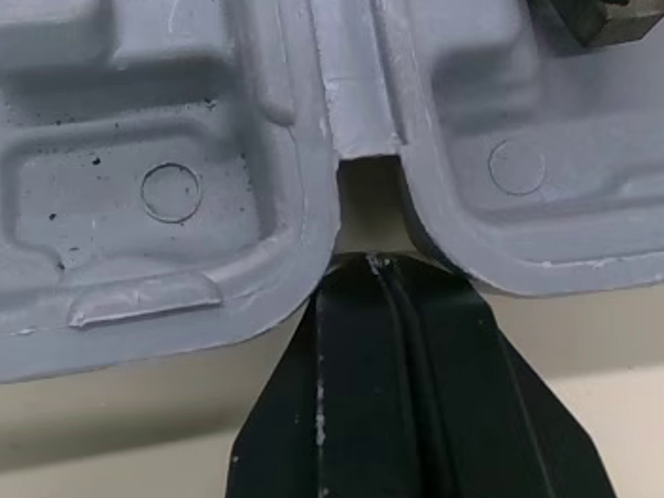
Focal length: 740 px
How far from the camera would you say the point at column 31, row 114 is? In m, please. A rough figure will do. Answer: About 0.10 m.
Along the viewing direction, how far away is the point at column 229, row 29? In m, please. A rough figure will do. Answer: It's about 0.10 m away.
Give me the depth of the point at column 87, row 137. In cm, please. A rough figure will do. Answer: It's 10 cm away.
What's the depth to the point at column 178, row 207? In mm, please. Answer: About 100 mm.
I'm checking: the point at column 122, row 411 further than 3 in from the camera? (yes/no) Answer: yes
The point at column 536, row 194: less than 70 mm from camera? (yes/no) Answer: no
